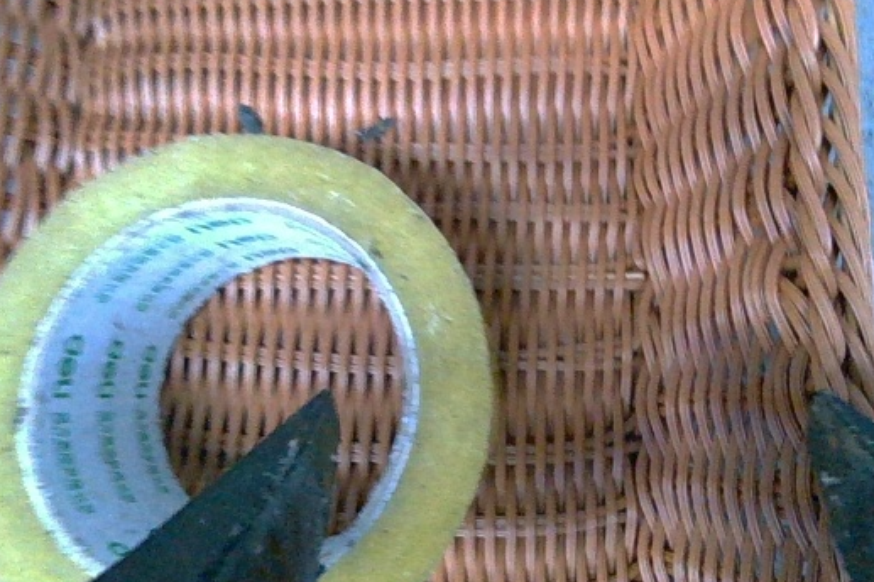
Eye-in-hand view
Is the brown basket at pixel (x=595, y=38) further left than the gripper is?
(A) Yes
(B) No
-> (B) No
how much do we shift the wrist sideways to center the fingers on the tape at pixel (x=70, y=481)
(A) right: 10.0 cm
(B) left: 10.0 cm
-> (B) left: 10.0 cm
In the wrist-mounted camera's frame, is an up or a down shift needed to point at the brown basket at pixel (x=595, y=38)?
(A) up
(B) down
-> (A) up
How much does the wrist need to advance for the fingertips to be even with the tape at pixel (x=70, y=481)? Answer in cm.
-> 2.2 cm
